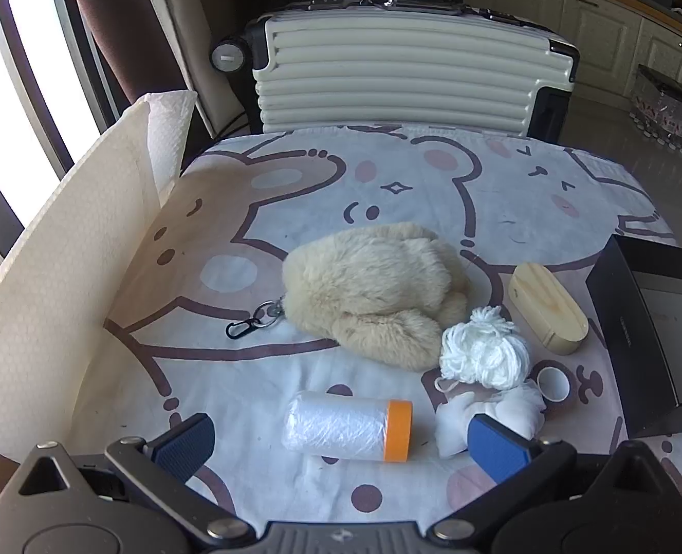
In this image, the depth of point 163,420 is roughly 28.1 cm.
The distance between the lens and point 533,53 is 43.4 cm.
Relative to the camera, point 96,220 sits at a depth of 31.7 cm.
